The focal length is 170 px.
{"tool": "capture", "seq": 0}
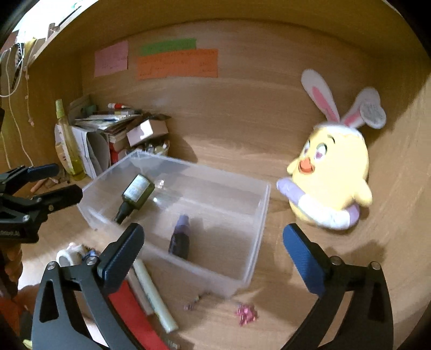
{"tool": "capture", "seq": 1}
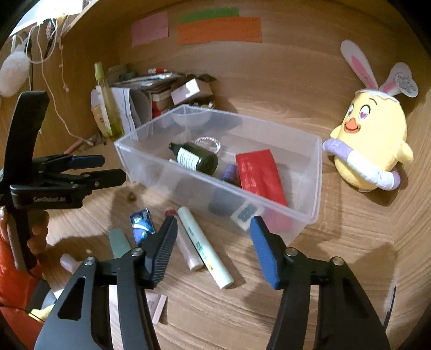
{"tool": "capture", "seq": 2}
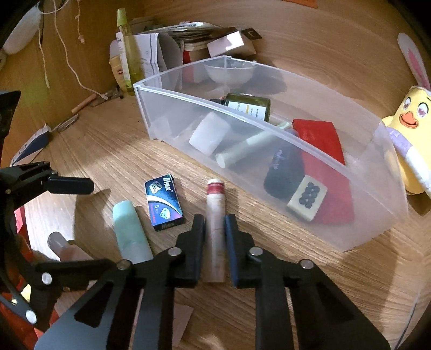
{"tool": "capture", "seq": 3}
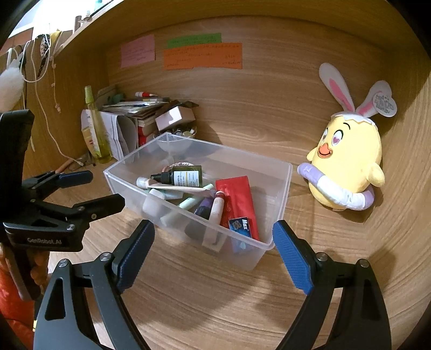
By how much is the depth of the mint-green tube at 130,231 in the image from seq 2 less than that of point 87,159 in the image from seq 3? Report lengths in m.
0.286 m
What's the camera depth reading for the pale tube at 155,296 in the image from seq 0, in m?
0.150 m
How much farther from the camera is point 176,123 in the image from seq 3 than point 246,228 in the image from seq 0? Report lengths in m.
0.104 m
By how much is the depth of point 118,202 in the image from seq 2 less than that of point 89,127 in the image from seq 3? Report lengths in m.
0.187 m
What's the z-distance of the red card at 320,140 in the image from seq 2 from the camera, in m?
0.151 m
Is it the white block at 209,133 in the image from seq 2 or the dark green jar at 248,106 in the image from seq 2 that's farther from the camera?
The dark green jar
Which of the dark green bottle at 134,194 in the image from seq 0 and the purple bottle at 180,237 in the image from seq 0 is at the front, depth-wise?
The purple bottle
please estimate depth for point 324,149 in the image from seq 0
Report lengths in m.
0.201 m
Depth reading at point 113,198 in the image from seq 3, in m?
0.134 m
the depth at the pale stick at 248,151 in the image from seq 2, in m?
0.110 m
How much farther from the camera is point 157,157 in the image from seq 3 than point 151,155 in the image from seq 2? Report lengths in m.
0.141 m
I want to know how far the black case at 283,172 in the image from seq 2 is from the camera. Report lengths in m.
0.100 m
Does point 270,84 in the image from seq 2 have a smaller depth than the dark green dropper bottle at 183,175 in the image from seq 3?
Yep
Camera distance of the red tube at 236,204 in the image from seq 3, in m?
0.245 m
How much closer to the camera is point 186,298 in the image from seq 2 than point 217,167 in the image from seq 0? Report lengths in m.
0.315 m
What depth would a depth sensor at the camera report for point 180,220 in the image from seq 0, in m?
0.241 m
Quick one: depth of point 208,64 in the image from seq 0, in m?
0.281 m
